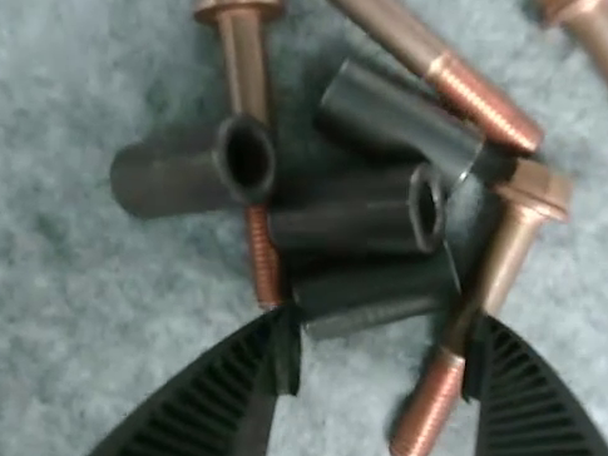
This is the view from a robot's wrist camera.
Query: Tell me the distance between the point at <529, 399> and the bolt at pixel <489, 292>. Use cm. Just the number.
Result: 3.2
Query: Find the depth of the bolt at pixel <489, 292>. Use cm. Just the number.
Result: 12.2
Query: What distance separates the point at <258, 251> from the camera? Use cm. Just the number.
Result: 12.4
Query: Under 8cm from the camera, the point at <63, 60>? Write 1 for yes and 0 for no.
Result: 0
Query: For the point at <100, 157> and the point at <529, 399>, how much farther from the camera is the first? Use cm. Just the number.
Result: 3.8
